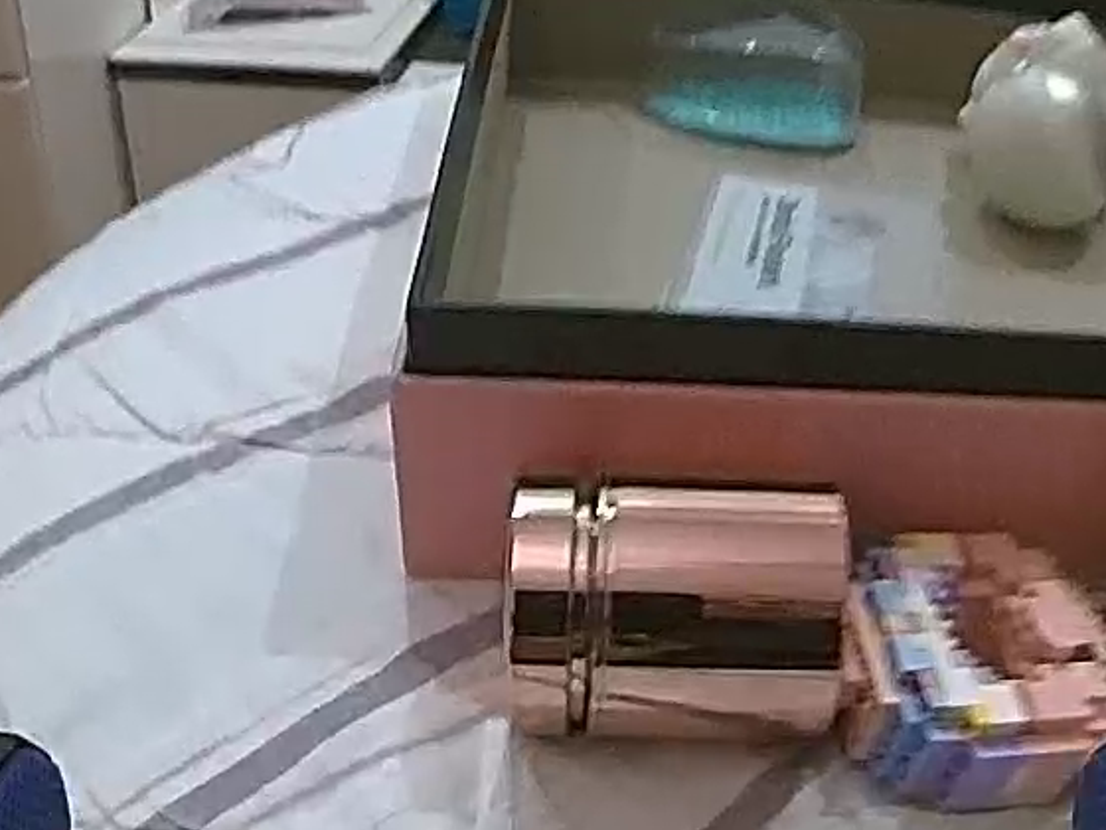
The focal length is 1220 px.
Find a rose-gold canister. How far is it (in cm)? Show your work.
Pixel: (648, 609)
Edge pixels: (506, 609), (842, 614)
Apparent size = √((842 − 506)² + (614 − 609)²) = 336 px
Real size ≈ 5.0 cm
Distance from the camera = focal length × real size / apparent size = 1220 × 5.0 / 336 = 18.2 cm
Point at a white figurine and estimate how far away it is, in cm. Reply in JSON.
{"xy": [1043, 119], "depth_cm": 31.6}
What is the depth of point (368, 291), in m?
0.301
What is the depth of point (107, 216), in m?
1.214
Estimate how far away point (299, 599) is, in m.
0.216
